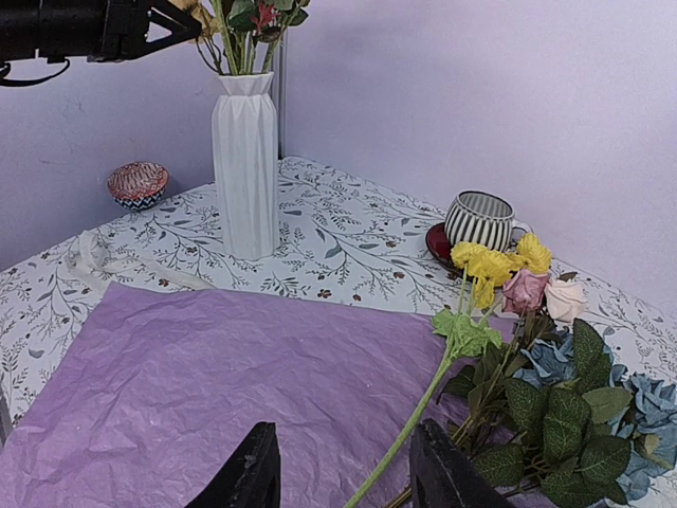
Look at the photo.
<question>Which side of the stem at (447,362) are the jaws on in the picture, left or right?</question>
<answer>Left.</answer>
<question>to avoid bumping into the grey striped mug at (480,217), should the gripper go left or right?</question>
<answer>Left.</answer>
<question>Are the gripper's fingertips right or left of the white vase at (245,115) from this viewpoint?</question>
<answer>Right.</answer>
